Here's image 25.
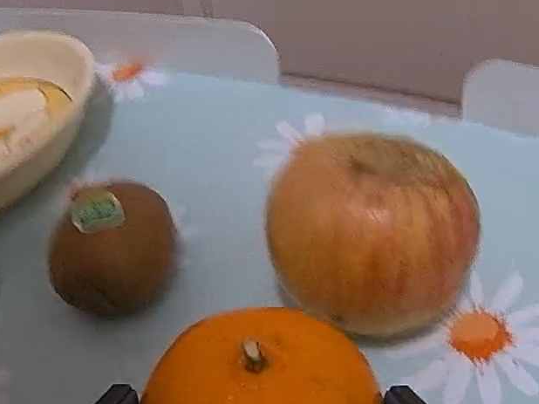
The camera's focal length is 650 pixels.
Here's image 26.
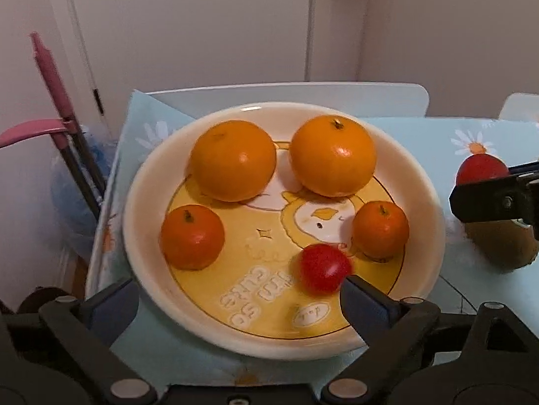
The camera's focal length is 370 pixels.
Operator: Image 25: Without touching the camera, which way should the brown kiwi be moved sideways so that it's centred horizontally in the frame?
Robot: Right.
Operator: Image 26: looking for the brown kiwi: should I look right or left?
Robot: Right.
